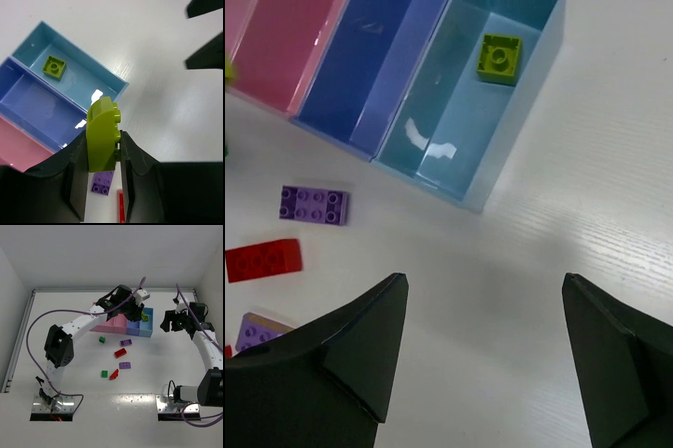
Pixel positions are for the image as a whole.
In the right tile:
Can you see if the bins @ [456, 121] is left of the fingertips? True or false?
True

What's the camera's distance to the bins @ [456, 121]? A rough figure will do. Use a full sentence.
Looking through the camera, the bins @ [456, 121] is about 0.32 m away.

